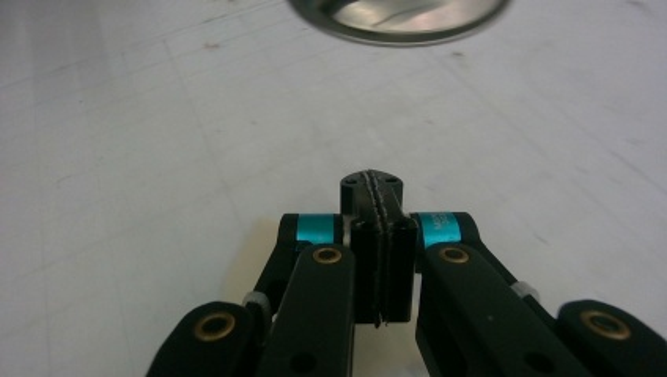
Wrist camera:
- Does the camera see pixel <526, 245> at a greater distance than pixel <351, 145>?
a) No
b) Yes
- a)
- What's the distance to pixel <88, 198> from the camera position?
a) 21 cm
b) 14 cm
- b)
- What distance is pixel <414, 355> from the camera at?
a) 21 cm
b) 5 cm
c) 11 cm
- c)
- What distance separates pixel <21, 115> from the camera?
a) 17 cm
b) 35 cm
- a)
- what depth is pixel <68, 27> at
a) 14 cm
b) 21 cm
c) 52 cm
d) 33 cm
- b)
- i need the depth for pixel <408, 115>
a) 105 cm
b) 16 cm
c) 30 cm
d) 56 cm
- b)
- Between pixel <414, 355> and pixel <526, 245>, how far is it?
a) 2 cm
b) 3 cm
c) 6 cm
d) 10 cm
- c)
